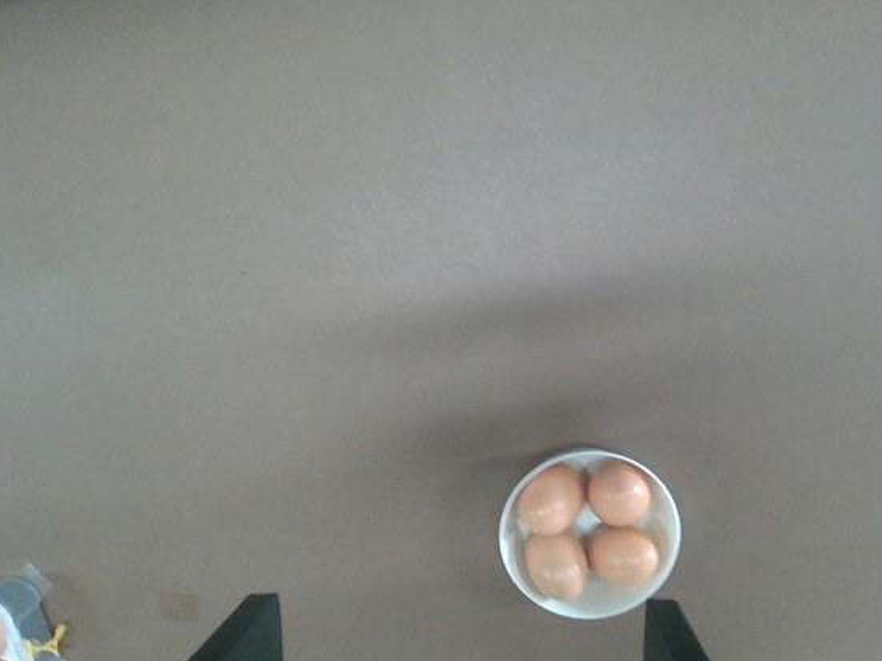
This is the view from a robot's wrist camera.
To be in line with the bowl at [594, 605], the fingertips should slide 7.1 cm right.
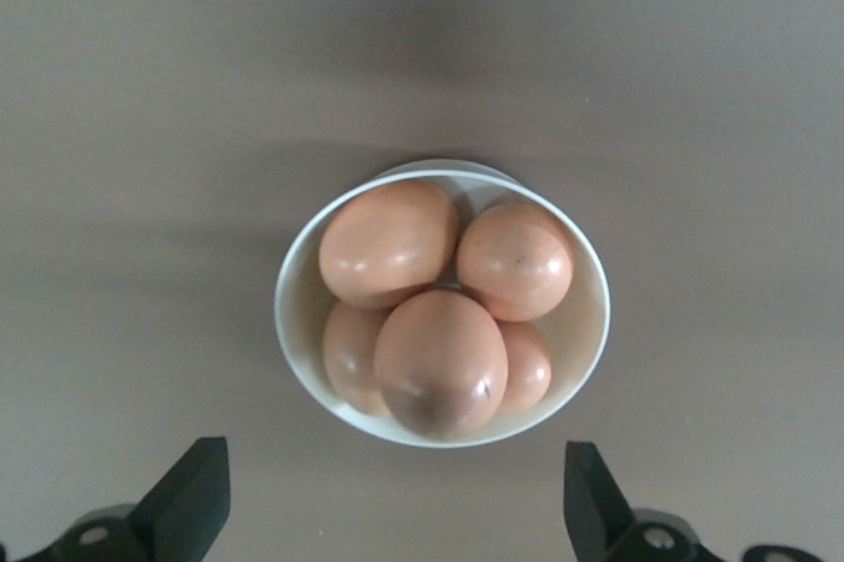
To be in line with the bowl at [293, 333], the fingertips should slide 4.4 cm left.
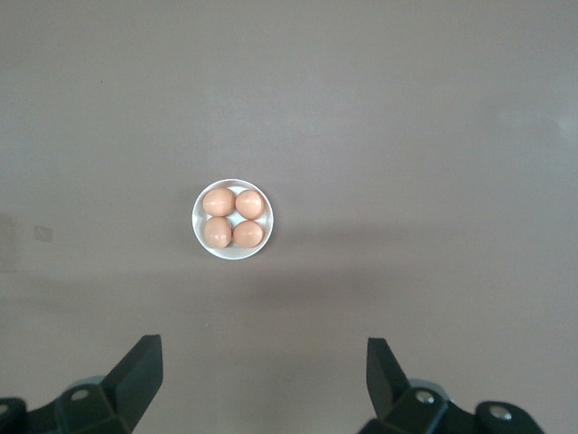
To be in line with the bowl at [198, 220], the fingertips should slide 12.5 cm left.
